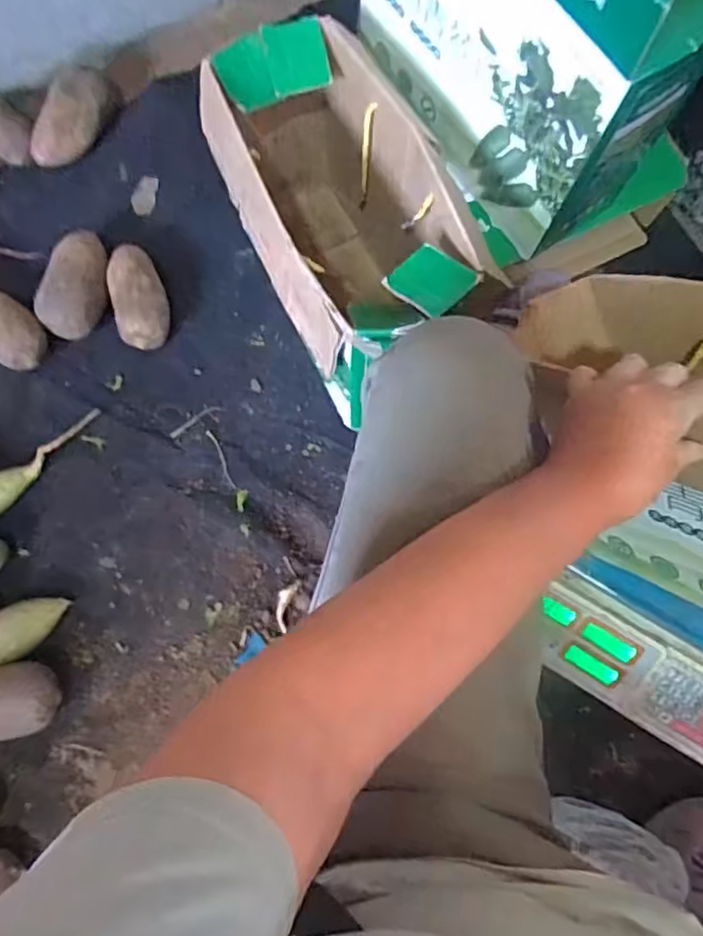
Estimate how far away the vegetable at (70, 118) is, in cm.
90.6
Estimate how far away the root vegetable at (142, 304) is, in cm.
84.2
